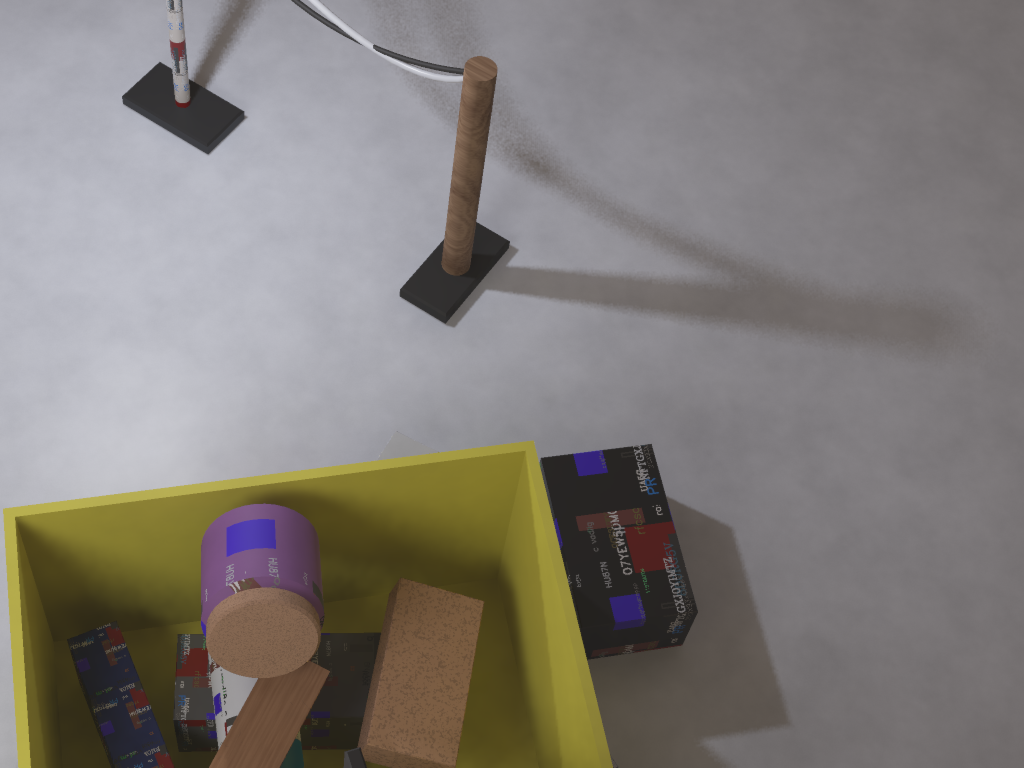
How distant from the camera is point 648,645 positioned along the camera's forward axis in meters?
1.408

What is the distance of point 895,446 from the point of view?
61.07 inches

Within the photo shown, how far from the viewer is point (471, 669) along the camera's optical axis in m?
1.282

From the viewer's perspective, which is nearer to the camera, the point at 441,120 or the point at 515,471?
the point at 515,471

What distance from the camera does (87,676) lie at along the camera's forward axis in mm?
1261

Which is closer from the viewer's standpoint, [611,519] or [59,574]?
[59,574]

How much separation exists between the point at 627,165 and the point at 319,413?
1.374 feet

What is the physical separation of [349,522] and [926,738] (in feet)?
1.681

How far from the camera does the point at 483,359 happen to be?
5.101 feet

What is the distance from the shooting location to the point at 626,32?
1790mm

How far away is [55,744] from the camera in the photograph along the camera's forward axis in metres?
1.277

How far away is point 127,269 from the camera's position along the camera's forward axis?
1567 mm

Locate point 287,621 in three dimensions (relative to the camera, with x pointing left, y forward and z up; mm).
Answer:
(150, 1142, -159)

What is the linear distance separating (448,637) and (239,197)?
541 mm

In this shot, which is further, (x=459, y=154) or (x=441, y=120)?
(x=441, y=120)

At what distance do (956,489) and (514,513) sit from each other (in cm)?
44.9

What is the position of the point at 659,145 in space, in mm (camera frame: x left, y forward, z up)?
(-148, 1712, 240)
